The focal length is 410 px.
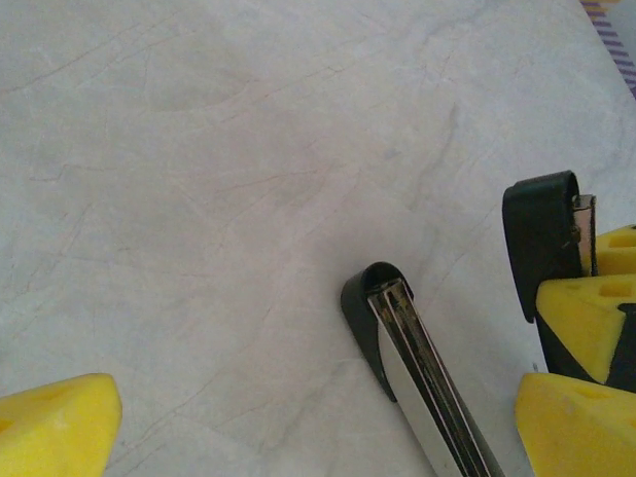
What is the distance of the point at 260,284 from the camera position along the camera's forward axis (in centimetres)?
18.8

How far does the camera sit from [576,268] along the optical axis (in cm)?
16.2

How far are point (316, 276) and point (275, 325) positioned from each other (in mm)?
32

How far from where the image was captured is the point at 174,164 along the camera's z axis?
0.185 m

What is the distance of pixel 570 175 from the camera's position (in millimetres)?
161

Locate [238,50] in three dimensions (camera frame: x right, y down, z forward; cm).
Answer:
(-4.2, -10.0, 21.4)

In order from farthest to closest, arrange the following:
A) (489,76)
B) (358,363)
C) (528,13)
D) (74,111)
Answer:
(528,13)
(489,76)
(358,363)
(74,111)

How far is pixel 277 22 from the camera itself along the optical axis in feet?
0.756

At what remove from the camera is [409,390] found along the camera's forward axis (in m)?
0.185

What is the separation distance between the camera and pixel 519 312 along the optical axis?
256mm

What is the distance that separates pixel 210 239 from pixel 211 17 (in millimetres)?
120

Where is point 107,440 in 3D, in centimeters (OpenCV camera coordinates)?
(-4.7, 4.5, 8.8)

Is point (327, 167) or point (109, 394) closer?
point (109, 394)

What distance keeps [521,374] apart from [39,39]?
0.305 metres

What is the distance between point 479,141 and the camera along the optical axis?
0.916 ft

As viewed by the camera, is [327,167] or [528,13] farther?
[528,13]

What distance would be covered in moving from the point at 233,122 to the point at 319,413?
0.481 ft

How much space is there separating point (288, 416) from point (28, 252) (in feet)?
0.412

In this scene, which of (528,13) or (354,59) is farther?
(528,13)

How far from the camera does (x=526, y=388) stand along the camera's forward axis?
0.089 meters

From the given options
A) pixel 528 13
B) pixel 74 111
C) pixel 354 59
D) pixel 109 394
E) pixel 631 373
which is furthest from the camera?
pixel 528 13

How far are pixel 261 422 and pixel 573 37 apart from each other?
42.2cm

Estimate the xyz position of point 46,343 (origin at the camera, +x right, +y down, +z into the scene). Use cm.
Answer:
(-10.1, 3.9, 14.7)
